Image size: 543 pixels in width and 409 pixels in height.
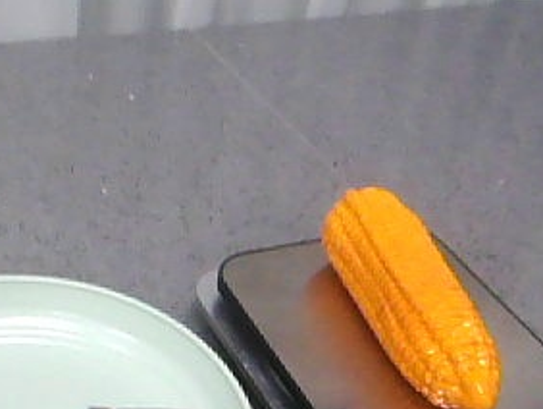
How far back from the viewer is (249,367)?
439mm

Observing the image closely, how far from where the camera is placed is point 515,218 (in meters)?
0.62

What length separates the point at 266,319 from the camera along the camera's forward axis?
44.7 centimetres

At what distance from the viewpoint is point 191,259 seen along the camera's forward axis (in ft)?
1.74

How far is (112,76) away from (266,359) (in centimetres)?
32.8

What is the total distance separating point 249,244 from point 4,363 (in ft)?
0.57

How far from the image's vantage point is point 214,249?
21.28 inches

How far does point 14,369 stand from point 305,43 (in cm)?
45.6

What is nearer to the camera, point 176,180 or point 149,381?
point 149,381

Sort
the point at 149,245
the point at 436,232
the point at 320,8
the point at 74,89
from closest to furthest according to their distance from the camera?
the point at 149,245 → the point at 436,232 → the point at 74,89 → the point at 320,8

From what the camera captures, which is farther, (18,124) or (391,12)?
(391,12)

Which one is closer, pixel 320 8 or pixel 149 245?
pixel 149 245

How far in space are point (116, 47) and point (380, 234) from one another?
0.36 metres

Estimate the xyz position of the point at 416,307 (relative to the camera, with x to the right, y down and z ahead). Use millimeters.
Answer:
(63, 45, 412)

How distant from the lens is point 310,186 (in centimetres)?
61.5

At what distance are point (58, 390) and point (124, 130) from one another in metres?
0.25

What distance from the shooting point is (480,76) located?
80.3 cm

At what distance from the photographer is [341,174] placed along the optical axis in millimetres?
635

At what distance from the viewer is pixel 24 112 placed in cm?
63.1

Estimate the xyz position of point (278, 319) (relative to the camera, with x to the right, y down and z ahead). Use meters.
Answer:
(0.003, 0.055, 0.448)

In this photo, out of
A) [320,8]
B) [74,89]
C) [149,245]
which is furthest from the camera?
[320,8]

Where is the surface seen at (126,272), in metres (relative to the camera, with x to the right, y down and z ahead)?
(-0.079, 0.037, 0.509)
